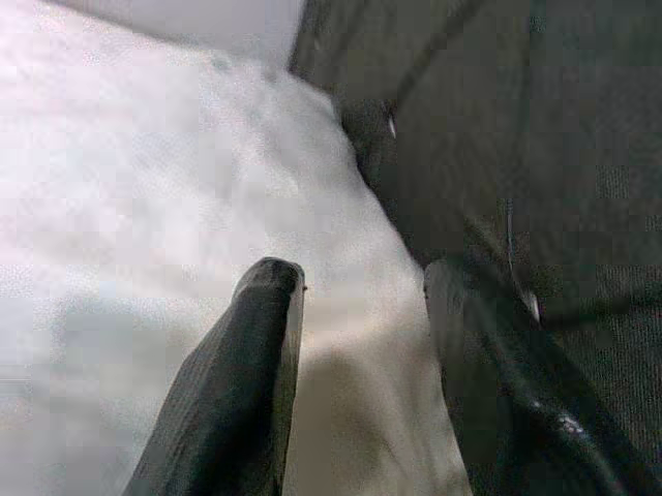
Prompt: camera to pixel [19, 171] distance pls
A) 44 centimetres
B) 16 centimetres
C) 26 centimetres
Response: B

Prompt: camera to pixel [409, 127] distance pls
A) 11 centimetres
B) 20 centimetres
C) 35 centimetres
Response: C

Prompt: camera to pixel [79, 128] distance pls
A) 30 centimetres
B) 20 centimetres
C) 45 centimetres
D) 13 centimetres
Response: B

